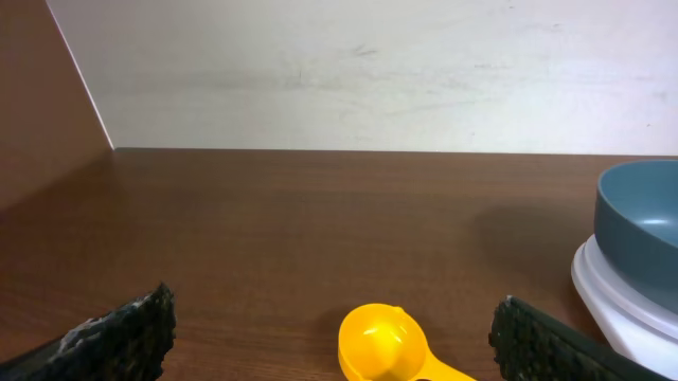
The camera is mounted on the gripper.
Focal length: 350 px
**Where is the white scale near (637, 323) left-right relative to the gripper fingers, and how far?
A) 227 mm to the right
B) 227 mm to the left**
A

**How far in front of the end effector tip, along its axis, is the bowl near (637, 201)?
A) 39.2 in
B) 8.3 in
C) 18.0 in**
B

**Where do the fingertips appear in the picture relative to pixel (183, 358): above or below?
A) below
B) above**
B

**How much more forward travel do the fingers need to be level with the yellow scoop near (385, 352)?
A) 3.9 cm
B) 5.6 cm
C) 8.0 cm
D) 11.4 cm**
D

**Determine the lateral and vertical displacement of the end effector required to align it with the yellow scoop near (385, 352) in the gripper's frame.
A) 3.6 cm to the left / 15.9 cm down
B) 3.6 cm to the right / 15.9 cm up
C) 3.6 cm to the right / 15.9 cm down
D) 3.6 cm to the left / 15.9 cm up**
C

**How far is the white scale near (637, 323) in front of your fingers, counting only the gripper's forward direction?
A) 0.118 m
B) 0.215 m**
A

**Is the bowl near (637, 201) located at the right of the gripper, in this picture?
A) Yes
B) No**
A

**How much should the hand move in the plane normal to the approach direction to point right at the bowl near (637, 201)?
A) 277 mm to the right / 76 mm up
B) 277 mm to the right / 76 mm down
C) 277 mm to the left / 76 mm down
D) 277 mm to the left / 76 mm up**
B

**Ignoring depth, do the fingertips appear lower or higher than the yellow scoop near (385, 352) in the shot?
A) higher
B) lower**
A

